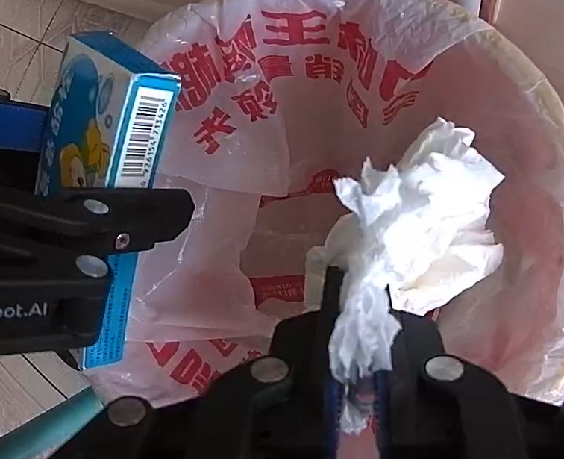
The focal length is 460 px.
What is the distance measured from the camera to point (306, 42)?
0.756 feet

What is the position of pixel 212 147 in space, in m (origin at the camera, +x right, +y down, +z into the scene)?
(-0.041, -0.046, 0.259)

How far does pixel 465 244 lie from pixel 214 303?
0.203 meters

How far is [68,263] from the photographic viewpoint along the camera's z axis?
3.39 inches

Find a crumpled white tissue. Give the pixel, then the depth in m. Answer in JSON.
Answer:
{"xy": [424, 206], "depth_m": 0.115}

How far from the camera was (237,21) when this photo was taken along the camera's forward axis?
0.655 feet

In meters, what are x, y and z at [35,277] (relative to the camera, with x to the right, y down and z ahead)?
(-0.047, 0.010, 0.079)

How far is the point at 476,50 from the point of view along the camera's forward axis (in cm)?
16.1

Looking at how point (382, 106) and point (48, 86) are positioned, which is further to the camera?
point (48, 86)

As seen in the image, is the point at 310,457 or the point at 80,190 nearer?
the point at 310,457

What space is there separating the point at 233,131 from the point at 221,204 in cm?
4.8

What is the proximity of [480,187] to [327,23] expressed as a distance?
12.8cm

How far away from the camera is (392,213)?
11.5 centimetres

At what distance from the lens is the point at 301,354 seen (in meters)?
0.089

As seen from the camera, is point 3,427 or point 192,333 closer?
point 192,333

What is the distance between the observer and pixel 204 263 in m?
0.295

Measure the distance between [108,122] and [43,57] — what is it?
581mm

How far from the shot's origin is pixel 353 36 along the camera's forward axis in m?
0.205
